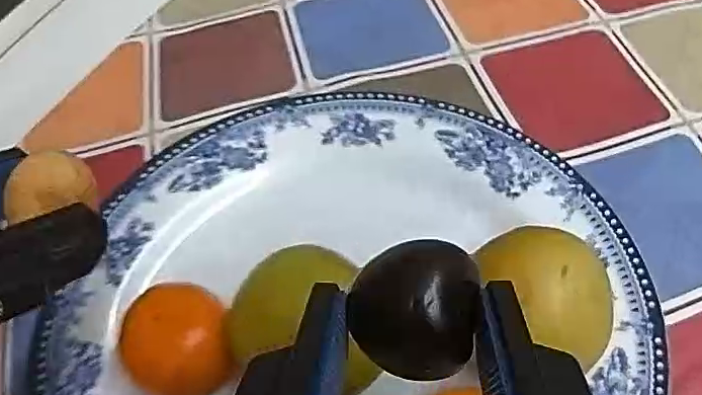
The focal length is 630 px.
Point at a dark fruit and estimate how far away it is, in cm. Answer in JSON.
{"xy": [415, 297], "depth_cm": 10.4}
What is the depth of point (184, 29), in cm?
32.5
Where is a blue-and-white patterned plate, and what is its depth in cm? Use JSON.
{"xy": [353, 173], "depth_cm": 24.3}
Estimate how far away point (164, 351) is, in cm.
16.9
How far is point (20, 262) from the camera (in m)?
0.11
